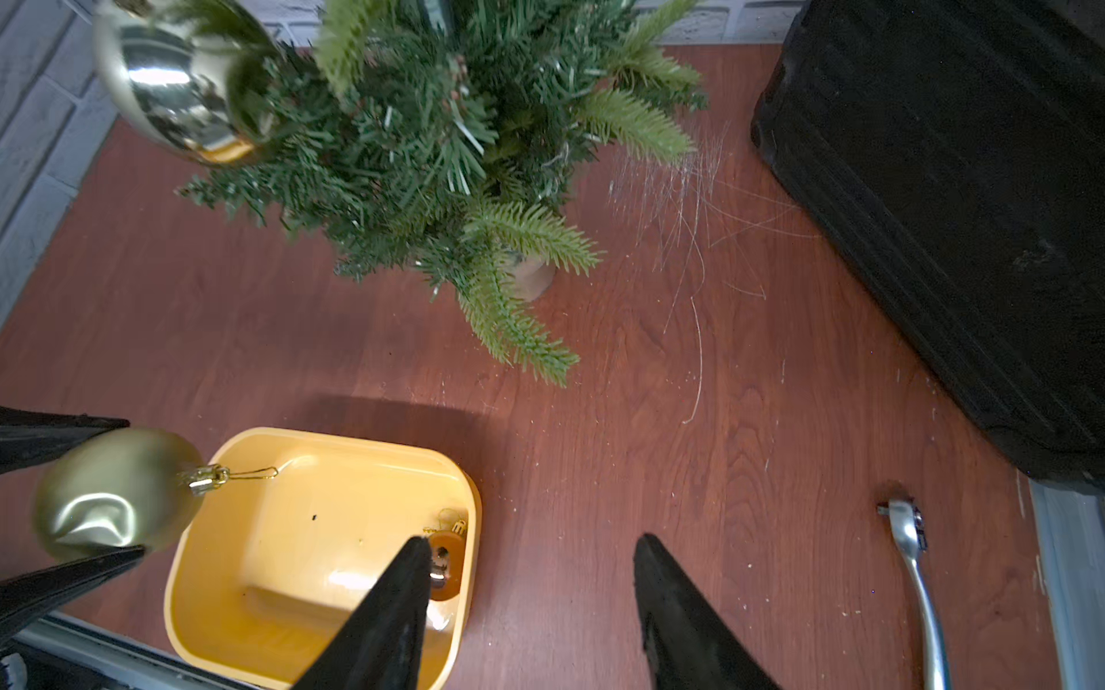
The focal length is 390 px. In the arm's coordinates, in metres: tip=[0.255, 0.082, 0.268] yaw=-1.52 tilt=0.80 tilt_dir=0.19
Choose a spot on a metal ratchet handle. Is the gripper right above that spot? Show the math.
Metal ratchet handle: pixel (915, 568)
Going straight down, the gripper lands at: (576, 503)
Error right in the image ~ 0.249 m
Error up in the image ~ -0.038 m
Image right, in the arm's axes = (cos(yaw), sin(yaw)) = (cos(-1.52), sin(-1.52)) = (0.051, -0.999)
Image up, in the arm's axes = (-sin(yaw), cos(yaw)) = (0.999, 0.051)
Move = error right * image right + error up * image up = 0.249 * (0.051, -0.999) + (-0.038) * (0.999, 0.051) = (-0.025, -0.251) m
New position = tip + move = (0.255, 0.082) + (-0.025, -0.251) = (0.230, -0.169) m
Distance to move = sqrt((-0.025)**2 + (-0.251)**2) = 0.252 m
Lined up (within 0.02 m)? 0.252 >= 0.02, so no
